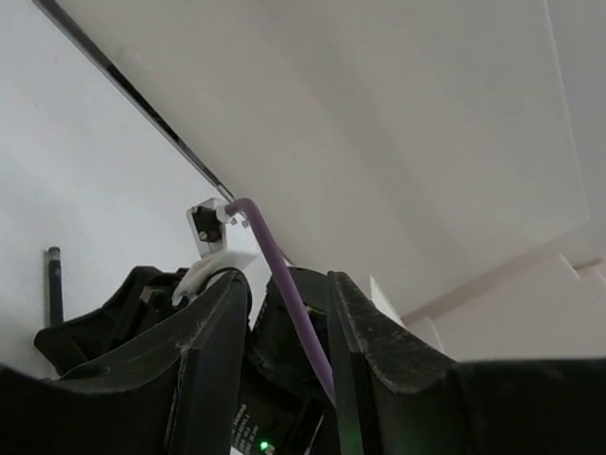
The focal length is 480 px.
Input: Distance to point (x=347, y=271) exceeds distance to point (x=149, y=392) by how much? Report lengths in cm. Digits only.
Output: 94.1
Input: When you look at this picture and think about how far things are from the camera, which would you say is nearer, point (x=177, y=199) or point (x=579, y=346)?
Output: point (x=177, y=199)
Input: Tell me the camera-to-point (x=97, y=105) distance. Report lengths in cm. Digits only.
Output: 58.4
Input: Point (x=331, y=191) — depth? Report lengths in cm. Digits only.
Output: 86.4
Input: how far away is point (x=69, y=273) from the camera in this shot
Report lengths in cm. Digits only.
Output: 41.6
